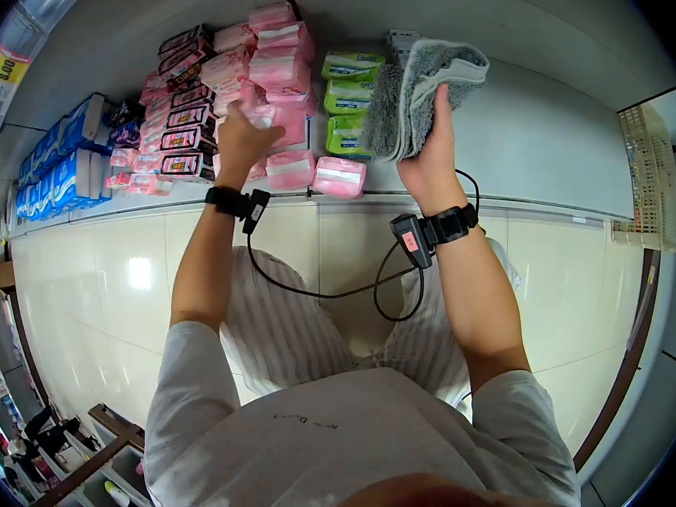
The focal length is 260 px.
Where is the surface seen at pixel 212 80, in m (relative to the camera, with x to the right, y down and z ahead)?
(-0.261, -0.371, 0.415)

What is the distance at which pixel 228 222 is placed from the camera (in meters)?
0.350

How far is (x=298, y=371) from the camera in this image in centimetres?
41.2

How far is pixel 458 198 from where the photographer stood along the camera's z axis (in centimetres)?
27.6

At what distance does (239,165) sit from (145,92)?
1.877ft

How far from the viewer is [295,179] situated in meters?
0.467

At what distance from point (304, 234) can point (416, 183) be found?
52.3 cm

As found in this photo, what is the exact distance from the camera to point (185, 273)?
1.046ft

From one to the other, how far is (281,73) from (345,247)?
502mm

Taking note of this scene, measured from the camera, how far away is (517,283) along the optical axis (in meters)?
0.362

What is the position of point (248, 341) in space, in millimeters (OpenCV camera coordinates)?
(-141, 141, 380)

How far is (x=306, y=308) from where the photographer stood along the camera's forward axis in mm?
441

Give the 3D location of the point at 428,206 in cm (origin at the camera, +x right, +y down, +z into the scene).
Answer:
(10.9, -5.6, 29.5)

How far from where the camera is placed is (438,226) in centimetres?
29.2

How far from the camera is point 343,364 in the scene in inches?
18.93
